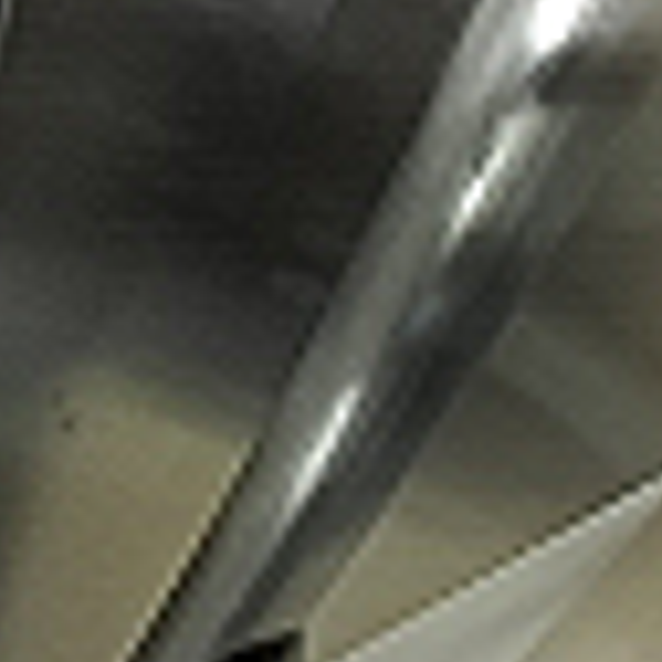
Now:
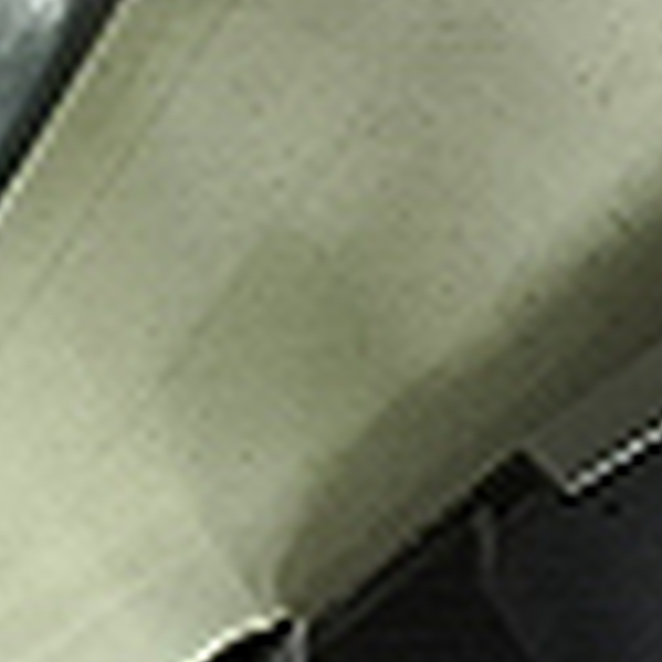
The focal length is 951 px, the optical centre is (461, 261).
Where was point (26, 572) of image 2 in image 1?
out of view
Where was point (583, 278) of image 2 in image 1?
out of view
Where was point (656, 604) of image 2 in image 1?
out of view
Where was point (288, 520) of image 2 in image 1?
out of view
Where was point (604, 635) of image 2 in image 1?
out of view
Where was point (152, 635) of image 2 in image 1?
out of view
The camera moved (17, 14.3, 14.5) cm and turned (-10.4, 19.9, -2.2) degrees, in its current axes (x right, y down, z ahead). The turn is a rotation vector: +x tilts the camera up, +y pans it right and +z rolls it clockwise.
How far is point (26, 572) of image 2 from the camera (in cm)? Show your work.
Match in image 1: out of view, so can't triangulate
Estimated depth ≈ 103.9 cm
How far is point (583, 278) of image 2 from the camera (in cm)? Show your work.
Match in image 1: out of view, so can't triangulate
Estimated depth ≈ 72.9 cm
